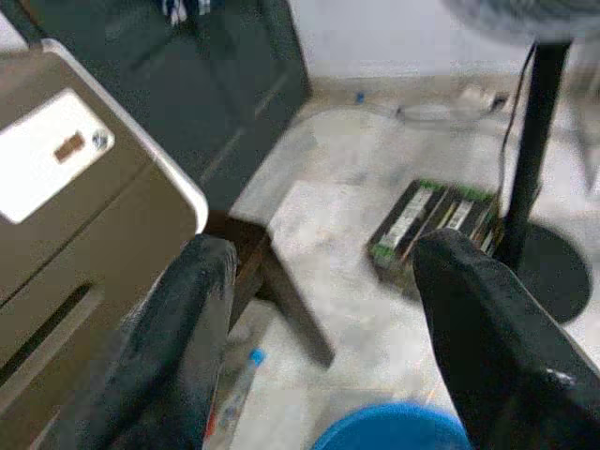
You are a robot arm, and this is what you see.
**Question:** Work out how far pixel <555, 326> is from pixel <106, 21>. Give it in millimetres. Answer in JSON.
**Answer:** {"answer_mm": 935}

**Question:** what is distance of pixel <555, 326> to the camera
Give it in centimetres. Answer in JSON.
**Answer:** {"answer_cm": 6.2}

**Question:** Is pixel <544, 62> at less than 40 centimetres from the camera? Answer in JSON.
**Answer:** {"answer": false}

